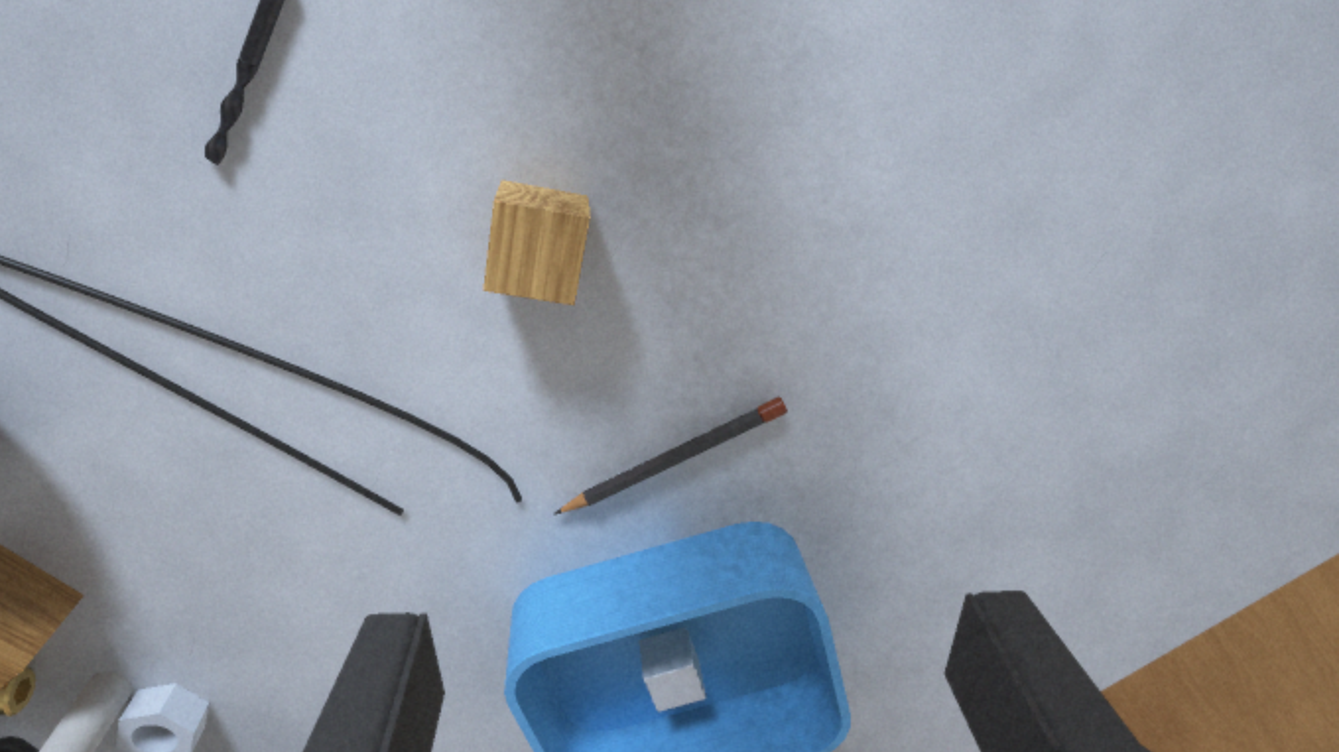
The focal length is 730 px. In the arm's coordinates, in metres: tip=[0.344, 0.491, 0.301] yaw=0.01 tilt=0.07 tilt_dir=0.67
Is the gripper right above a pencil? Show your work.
Pencil: at (678, 455)
Where the gripper would land: (615, 242)
Offset right in the picture: about 0.026 m
Offset up in the picture: about -0.107 m
Picture right, in the arm's axes = (cos(yaw), sin(yaw)) = (cos(0.01), sin(0.01)) = (1.000, 0.010)
Picture up, in the arm's axes = (-sin(yaw), cos(yaw)) = (-0.010, 1.000)
Move = offset right * picture right + offset up * picture up = 0.026 * (1.000, 0.010) + (-0.107) * (-0.010, 1.000) = (0.027, -0.107) m
New position = tip + move = (0.344, 0.491) + (0.027, -0.107) = (0.371, 0.384) m
Distance to move = sqrt(0.027^2 + (-0.107)^2) = 0.110 m
Lined up (within 0.02 m)? 0.110 >= 0.02, so no
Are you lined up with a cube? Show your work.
Cube: at (536, 243)
Where the gripper would land: (615, 242)
Offset right in the picture: about -0.033 m
Offset up in the picture: about 0.012 m
Picture right, in the arm's axes = (cos(yaw), sin(yaw)) = (cos(0.01), sin(0.01)) = (1.000, 0.010)
Picture up, in the arm's axes = (-sin(yaw), cos(yaw)) = (-0.010, 1.000)
Move = offset right * picture right + offset up * picture up = -0.033 * (1.000, 0.010) + 0.012 * (-0.010, 1.000) = (-0.033, 0.012) m
New position = tip + move = (0.344, 0.491) + (-0.033, 0.012) = (0.311, 0.503) m
Distance to move = sqrt((-0.033)^2 + 0.012^2) = 0.035 m
Lined up (within 0.02 m)? 0.035 >= 0.02, so no
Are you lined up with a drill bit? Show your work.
Drill bit: at (249, 60)
Where the gripper would land: (615, 242)
Offset right in the picture: about -0.134 m
Offset up in the picture: about 0.078 m
Picture right, in the arm's axes = (cos(yaw), sin(yaw)) = (cos(0.01), sin(0.01)) = (1.000, 0.010)
Picture up, in the arm's axes = (-sin(yaw), cos(yaw)) = (-0.010, 1.000)
Move = offset right * picture right + offset up * picture up = -0.134 * (1.000, 0.010) + 0.078 * (-0.010, 1.000) = (-0.135, 0.077) m
New position = tip + move = (0.344, 0.491) + (-0.135, 0.077) = (0.209, 0.568) m
Distance to move = sqrt((-0.135)^2 + 0.077^2) = 0.155 m
Lined up (within 0.02 m)? 0.155 >= 0.02, so no
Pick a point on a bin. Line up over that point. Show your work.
Bin: at (735, 650)
Where the gripper would land: (615, 242)
Offset right in the picture: about 0.060 m
Offset up in the picture: about -0.252 m
Picture right, in the arm's axes = (cos(yaw), sin(yaw)) = (cos(0.01), sin(0.01)) = (1.000, 0.010)
Picture up, in the arm's axes = (-sin(yaw), cos(yaw)) = (-0.010, 1.000)
Move = offset right * picture right + offset up * picture up = 0.060 * (1.000, 0.010) + (-0.252) * (-0.010, 1.000) = (0.063, -0.251) m
New position = tip + move = (0.344, 0.491) + (0.063, -0.251) = (0.407, 0.240) m
Distance to move = sqrt(0.063^2 + (-0.251)^2) = 0.259 m
Already lined up (within 0.02 m)? 0.259 >= 0.02, so no
